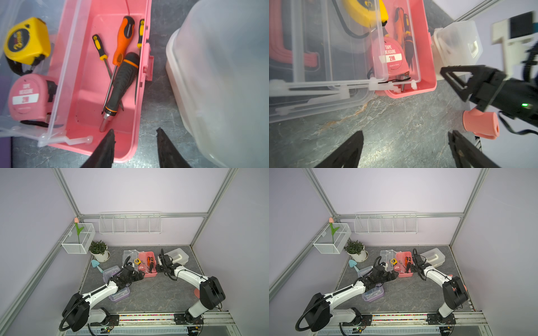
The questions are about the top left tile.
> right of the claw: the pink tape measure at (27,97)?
No
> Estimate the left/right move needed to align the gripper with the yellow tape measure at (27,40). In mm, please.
Left by 147 mm
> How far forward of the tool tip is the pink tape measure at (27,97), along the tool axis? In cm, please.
3.2 cm
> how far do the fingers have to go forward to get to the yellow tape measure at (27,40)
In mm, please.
75 mm
